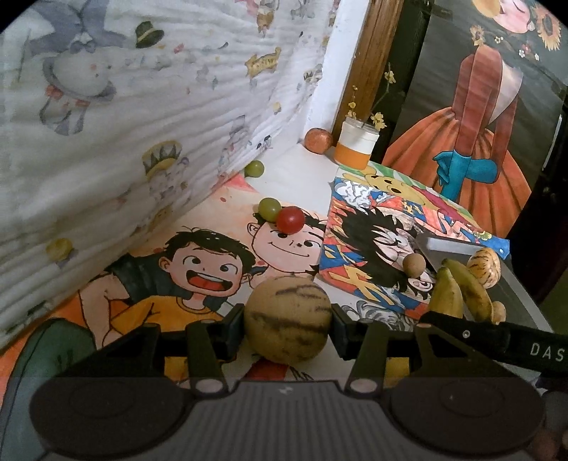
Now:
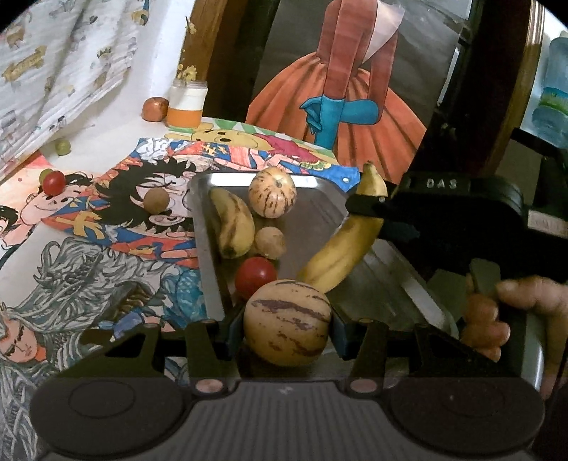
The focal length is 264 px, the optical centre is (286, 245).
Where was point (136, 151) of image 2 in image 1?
[335, 192]
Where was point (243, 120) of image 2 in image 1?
[382, 161]
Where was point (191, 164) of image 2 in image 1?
[397, 220]
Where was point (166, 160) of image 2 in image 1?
[372, 211]
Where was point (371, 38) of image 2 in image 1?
[497, 99]
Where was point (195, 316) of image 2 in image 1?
hidden
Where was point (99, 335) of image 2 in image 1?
hidden
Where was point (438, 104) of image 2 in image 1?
[543, 168]
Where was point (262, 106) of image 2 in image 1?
[400, 150]
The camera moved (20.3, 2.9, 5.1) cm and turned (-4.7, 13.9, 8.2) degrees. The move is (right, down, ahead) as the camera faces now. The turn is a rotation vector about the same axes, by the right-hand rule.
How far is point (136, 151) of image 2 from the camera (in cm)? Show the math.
Match in image 1: (335, 192)
Lens distortion: too large to triangulate
Depth ≈ 34.9 cm
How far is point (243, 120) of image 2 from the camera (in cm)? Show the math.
Match in image 1: (382, 161)
Lens distortion: too large to triangulate
Depth ≈ 77.7 cm
